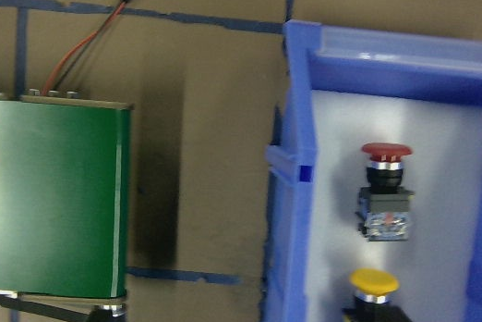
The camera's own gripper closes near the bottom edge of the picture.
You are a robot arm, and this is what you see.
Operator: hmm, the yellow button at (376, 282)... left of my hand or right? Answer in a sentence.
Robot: Relative to the end effector, the yellow button at (376, 282) falls on the right.
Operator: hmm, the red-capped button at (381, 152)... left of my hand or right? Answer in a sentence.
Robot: Relative to the end effector, the red-capped button at (381, 152) falls on the right.
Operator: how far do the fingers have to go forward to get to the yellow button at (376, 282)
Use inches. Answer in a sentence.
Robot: Along where the gripper points, the separation between its tips and the yellow button at (376, 282) is 8.3 inches.
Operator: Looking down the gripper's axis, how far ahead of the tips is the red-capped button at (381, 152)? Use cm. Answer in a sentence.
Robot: Moving straight along its axis, the tool tip reaches the level of the red-capped button at (381, 152) after 19.8 centimetres.
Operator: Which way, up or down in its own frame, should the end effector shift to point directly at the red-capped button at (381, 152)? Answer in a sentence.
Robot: In the gripper's frame, the vertical direction toward the red-capped button at (381, 152) is up.
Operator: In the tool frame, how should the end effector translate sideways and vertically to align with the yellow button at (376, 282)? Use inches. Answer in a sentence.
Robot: To line the gripper up with the yellow button at (376, 282) in its own frame, it should move 5.2 inches to the right and 2.7 inches down.
